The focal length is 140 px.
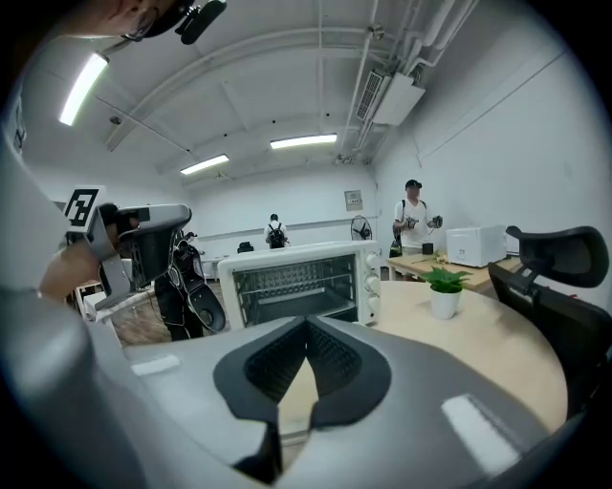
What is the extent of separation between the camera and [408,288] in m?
0.64

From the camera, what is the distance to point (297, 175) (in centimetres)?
391.3

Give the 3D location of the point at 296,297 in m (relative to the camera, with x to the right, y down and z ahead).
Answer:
(-0.035, 0.218, 0.572)

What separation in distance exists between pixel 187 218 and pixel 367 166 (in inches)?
187.09

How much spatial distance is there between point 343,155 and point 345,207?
58.15 inches

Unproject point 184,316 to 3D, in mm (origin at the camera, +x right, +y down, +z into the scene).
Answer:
(-1094, 653, 994)

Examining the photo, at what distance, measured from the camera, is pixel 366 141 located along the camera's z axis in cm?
288.0

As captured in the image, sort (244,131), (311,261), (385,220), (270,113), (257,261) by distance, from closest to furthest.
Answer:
1. (257,261)
2. (311,261)
3. (270,113)
4. (244,131)
5. (385,220)

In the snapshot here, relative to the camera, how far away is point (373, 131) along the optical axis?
2.60 meters

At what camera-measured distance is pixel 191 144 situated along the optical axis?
2395mm

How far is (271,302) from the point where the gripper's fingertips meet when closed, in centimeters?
48.8

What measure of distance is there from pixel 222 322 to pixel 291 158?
400.6cm

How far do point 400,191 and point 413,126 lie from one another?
1339 mm

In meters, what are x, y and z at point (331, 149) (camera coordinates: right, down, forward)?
(0.684, -2.505, 3.368)

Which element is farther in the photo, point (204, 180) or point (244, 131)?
point (204, 180)

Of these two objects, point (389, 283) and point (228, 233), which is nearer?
point (389, 283)

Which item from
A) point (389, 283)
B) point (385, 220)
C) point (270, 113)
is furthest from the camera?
point (385, 220)

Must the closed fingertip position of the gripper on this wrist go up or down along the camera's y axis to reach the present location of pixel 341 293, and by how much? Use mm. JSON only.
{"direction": "down", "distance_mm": 125}

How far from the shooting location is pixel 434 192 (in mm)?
1756

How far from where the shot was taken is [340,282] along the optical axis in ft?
1.65

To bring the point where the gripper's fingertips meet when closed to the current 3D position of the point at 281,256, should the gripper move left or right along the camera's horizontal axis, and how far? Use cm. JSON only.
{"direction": "left", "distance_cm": 4.9}

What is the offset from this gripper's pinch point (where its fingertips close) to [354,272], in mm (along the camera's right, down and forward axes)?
(154, 32, 310)

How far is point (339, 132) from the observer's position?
112.63 inches

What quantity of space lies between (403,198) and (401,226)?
5.266 ft

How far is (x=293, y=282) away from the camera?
1.980 ft

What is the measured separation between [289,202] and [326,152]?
173.9 centimetres

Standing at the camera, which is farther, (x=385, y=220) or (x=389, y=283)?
(x=385, y=220)
